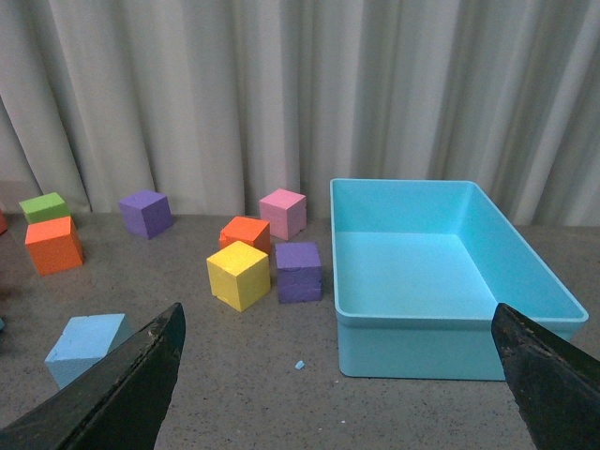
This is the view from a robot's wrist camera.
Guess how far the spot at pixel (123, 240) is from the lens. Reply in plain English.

Maybe 65.2 cm.

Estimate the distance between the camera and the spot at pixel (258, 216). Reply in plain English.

The camera is 74.6 cm from the spot at pixel (258, 216).

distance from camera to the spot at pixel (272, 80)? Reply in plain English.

Close to 61.2 cm.

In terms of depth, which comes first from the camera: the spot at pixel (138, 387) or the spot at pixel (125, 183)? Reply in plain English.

The spot at pixel (138, 387) is nearer.

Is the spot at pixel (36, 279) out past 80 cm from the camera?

No

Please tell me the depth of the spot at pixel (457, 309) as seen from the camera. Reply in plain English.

Maybe 49.4 cm.

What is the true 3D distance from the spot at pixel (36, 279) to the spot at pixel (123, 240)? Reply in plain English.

roughly 14.0 cm

